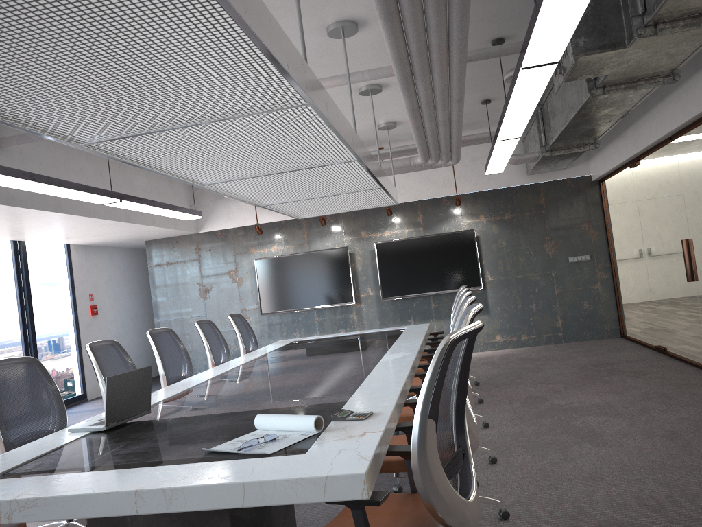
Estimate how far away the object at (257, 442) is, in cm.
246.3
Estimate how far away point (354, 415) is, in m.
2.757
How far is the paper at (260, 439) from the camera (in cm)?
255.3
